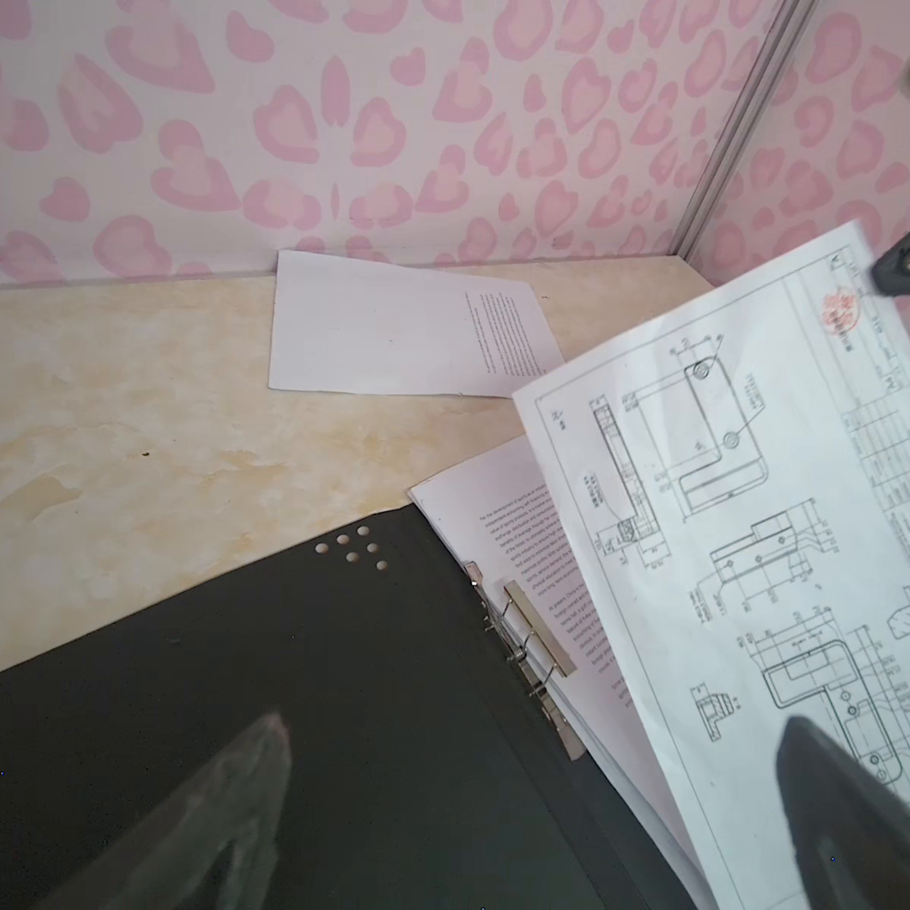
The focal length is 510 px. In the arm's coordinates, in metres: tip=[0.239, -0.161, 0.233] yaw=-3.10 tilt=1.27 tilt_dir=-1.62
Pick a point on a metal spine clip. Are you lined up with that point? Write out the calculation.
Metal spine clip: at (519, 646)
Where the gripper would land if lowered straight down: (398, 907)
Gap right in the picture ≈ 0.057 m
Gap up in the picture ≈ 0.126 m
Picture right, in the arm's axes = (cos(yaw), sin(yaw)) = (cos(-3.10), sin(-3.10)) = (-0.999, -0.042)
Picture up, in the arm's axes = (-sin(yaw), cos(yaw)) = (0.042, -0.999)
Move = gap right × picture right + gap up × picture up = 0.057 × (-0.999, -0.042) + 0.126 × (0.042, -0.999) = (-0.052, -0.128) m
New position = tip + move = (0.239, -0.161) + (-0.052, -0.128) = (0.187, -0.289) m
Distance to move = √((-0.052)² + (-0.128)²) = 0.138 m
Lined up (within 0.02 m)? 0.138 ≥ 0.02, so no
